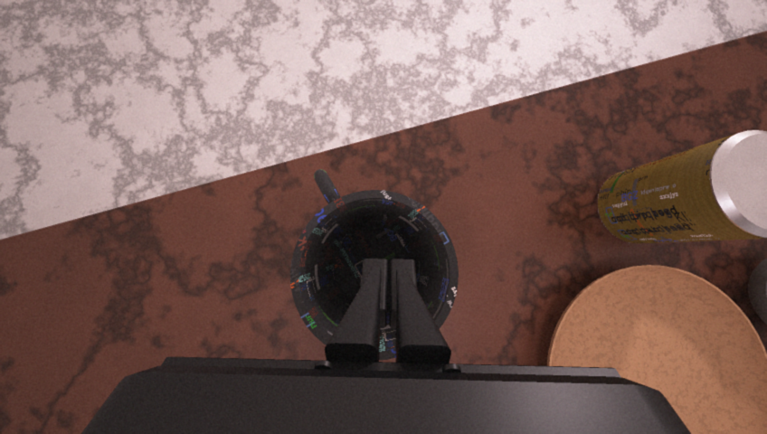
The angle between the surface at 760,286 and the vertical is 9°.
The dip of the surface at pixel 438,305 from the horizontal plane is 89°.
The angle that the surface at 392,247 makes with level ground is 0°.
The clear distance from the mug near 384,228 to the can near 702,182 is 0.181 m.
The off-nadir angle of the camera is 7°.
